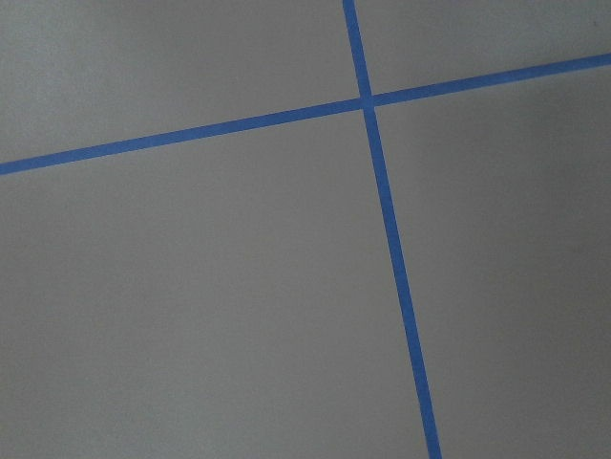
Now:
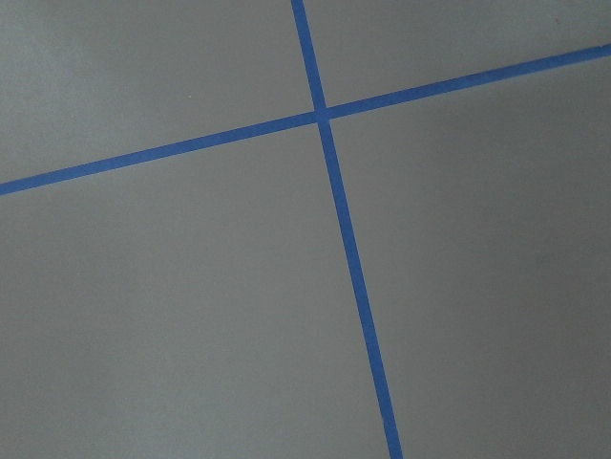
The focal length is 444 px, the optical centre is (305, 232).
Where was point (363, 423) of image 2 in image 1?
[399, 408]
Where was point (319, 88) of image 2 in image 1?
[365, 76]
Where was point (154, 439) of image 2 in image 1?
[186, 420]
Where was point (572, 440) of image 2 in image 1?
[604, 429]
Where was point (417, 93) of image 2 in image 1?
[461, 85]
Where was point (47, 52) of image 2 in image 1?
[93, 27]
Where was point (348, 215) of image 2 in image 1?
[391, 201]
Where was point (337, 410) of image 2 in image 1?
[374, 395]
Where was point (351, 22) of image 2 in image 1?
[398, 14]
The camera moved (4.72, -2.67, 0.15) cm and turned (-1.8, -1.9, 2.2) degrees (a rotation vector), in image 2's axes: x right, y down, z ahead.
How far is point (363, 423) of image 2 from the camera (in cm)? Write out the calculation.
In image 1: (399, 408)
Lens distortion: small
Without the rotation = (399, 408) rotated by (1.8, 1.9, -2.2) degrees = (420, 389)
Shift in x = 420 - 363 = 57 px
Pixels from centre = 420 - 305 = 115 px
Depth = (focal length * move right - pixels from centre * move ahead) / shift = (444 * 4.72 - 115 * 0.15) / 57 = (2095.68 - 17.25) / 57 = 2078.43 / 57 = 36.5 cm
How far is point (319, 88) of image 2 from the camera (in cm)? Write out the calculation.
In image 1: (365, 76)
Lens distortion: small
Without the rotation = (365, 76) rotated by (1.8, 1.9, -2.2) degrees = (374, 57)
Shift in x = 374 - 319 = 55 px
Pixels from centre = 374 - 305 = 69 px
Depth = (focal length * move right - pixels from centre * move ahead) / shift = (444 * 4.72 - 69 * 0.15) / 55 = (2095.68 - 10.35) / 55 = 2085.33 / 55 = 37.9 cm
